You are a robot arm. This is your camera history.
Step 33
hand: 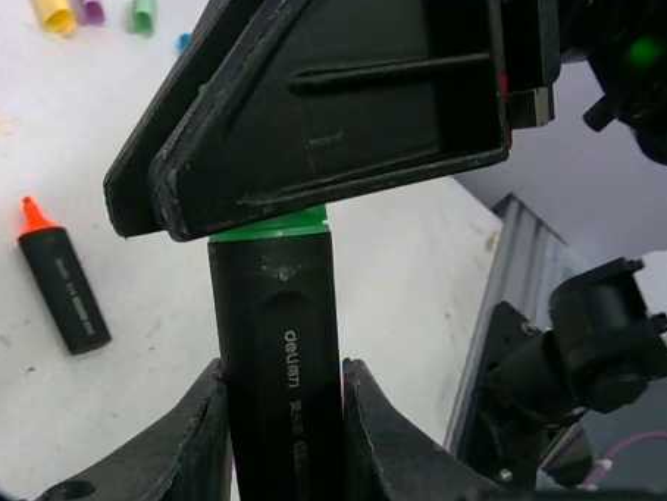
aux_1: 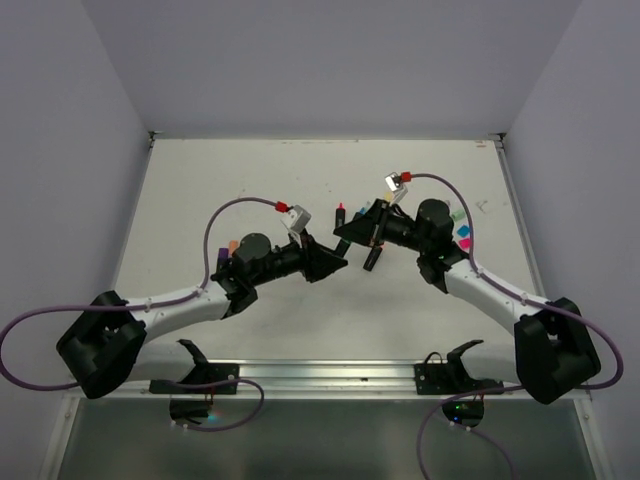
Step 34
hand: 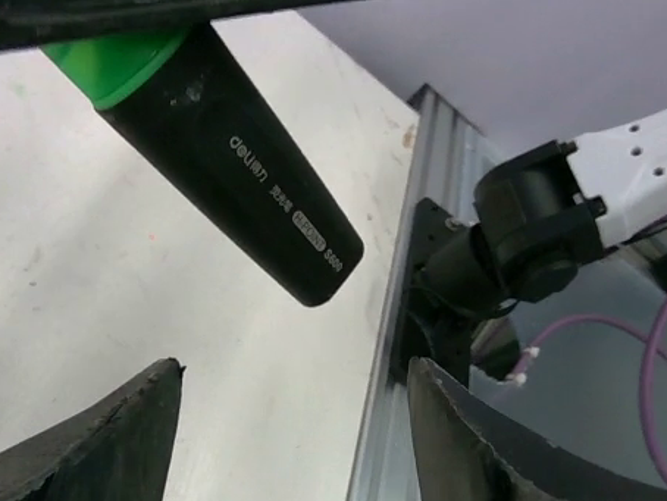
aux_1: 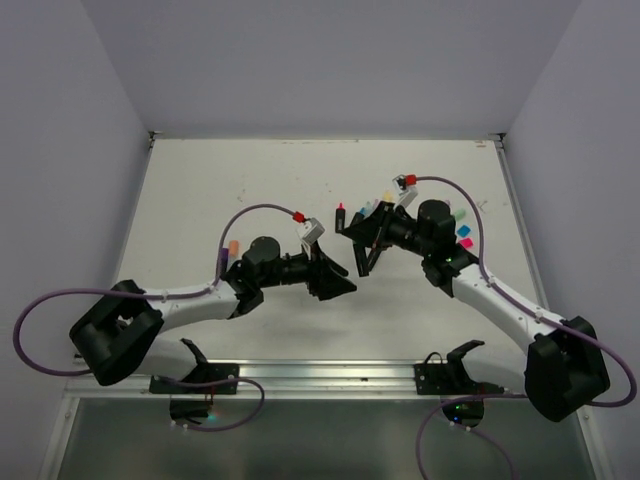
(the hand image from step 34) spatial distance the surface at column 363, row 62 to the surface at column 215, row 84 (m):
0.59
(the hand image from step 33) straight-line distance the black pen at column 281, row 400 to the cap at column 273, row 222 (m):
0.04
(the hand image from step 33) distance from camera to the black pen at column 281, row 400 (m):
0.12
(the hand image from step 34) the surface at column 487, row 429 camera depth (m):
0.09
